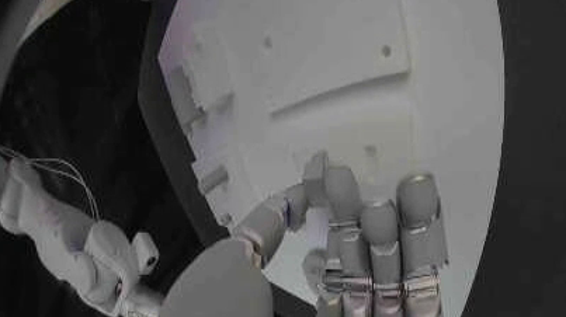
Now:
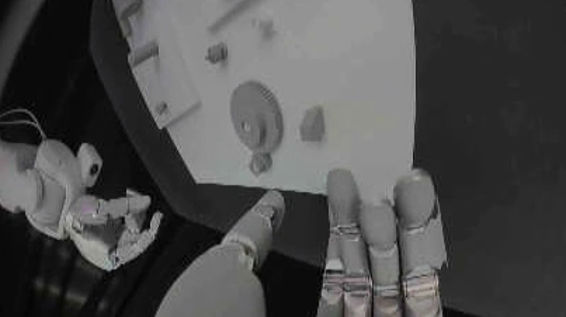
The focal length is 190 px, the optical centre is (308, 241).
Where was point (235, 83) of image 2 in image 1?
[309, 243]
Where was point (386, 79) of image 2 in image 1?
[444, 296]
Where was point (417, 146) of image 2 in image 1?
out of view
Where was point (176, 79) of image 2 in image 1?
[244, 207]
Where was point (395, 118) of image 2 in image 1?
out of view
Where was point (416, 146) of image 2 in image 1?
out of view
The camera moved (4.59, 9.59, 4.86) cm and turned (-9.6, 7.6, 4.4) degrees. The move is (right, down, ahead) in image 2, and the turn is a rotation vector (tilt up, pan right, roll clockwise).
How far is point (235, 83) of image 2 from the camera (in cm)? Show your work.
Same point in image 1: (309, 243)
Lens distortion: too large to triangulate
Estimated depth ~ 15.9 cm
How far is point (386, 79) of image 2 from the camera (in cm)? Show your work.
Same point in image 1: (444, 296)
Lens distortion: too large to triangulate
Estimated depth ~ 10.7 cm
